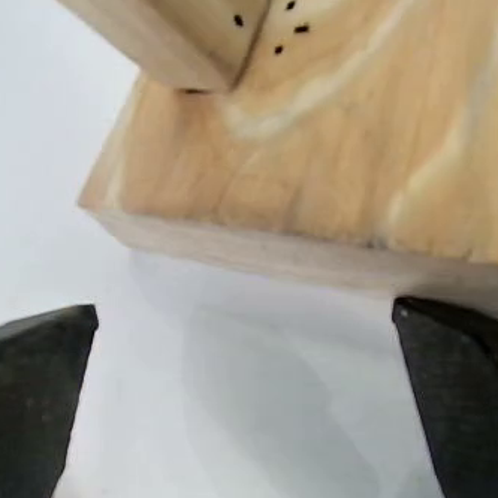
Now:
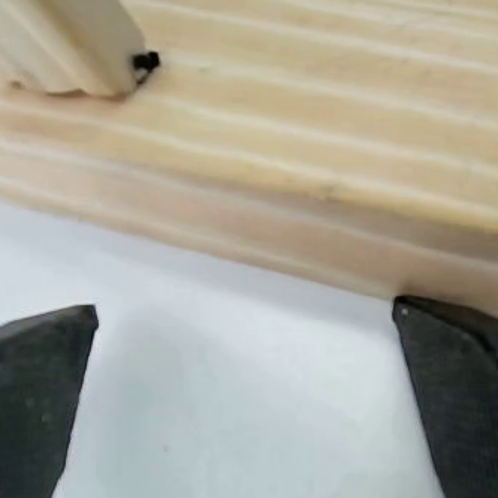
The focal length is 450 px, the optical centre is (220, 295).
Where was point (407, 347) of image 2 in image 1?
on the gripper
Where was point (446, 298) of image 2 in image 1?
on the gripper
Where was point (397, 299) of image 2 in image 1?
on the gripper
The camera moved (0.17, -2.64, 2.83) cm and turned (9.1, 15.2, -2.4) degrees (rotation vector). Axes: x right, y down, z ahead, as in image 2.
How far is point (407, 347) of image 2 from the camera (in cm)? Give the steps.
Same point in image 1: it moves with the camera, so can't triangulate
Depth by eye ≈ 9.3 cm
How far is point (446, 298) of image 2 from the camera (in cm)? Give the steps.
Same point in image 1: it moves with the camera, so can't triangulate
Depth by eye ≈ 8.8 cm
